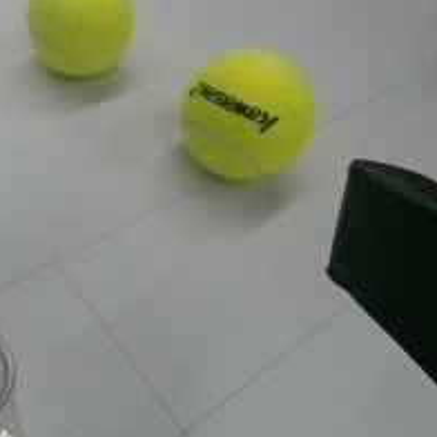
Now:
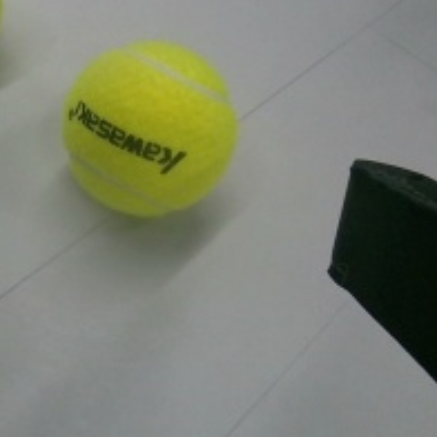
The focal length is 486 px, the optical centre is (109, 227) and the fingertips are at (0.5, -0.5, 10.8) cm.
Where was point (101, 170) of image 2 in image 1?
[213, 130]
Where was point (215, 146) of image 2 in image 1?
[300, 117]
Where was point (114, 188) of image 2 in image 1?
[221, 146]
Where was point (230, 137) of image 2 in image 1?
[311, 115]
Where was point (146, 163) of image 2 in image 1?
[249, 123]
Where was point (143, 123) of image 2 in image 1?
[249, 93]
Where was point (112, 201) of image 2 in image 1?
[216, 164]
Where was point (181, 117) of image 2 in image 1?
[277, 91]
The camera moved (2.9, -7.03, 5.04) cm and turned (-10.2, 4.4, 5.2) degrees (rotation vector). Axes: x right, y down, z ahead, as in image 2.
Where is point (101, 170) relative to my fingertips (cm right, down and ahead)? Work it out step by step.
Match in image 1: (213, 130)
Lens distortion: small
Without the rotation = (213, 130) rotated by (10.2, -4.4, -5.2) degrees = (166, 30)
Parallax in y = 30 - 170 = -140 px
Pixels from centre = 30 - 227 = -197 px
Depth = (focal length * move down - pixels from centre * move ahead) / parallax = (486 * (-7.03) - (-197) * 5.04) / (-140) = (-3416.58 - (-992.88)) / (-140) = -2423.7 / (-140) = 17.3 cm
Right of the camera = (x - centre x) * depth / focal length = (101 - 109) * 17.3 / 486 = -0.3 cm
Down from the camera = (y - centre y) * depth / focal length = (170 - 227) * 17.3 / 486 = -2.0 cm
Offset = (right, down, depth) - fingertips = (-0.3, -2.0, 17.3) - (0.5, -0.5, 10.8) = (-0.8, -1.5, 6.5) cm
Between the fingers? no
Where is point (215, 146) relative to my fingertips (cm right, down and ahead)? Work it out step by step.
Match in image 1: (300, 117)
Lens distortion: small
Without the rotation = (300, 117) rotated by (10.2, -4.4, -5.2) degrees = (253, 9)
Parallax in y = 9 - 146 = -137 px
Pixels from centre = 9 - 227 = -218 px
Depth = (focal length * move down - pixels from centre * move ahead) / parallax = (486 * (-7.03) - (-218) * 5.04) / (-137) = (-3416.58 - (-1098.72)) / (-137) = -2317.86 / (-137) = 16.9 cm
Right of the camera = (x - centre x) * depth / focal length = (215 - 109) * 16.9 / 486 = 3.7 cm
Down from the camera = (y - centre y) * depth / focal length = (146 - 227) * 16.9 / 486 = -2.8 cm
Offset = (right, down, depth) - fingertips = (3.7, -2.8, 16.9) - (0.5, -0.5, 10.8) = (3.2, -2.3, 6.1) cm
Between the fingers? no
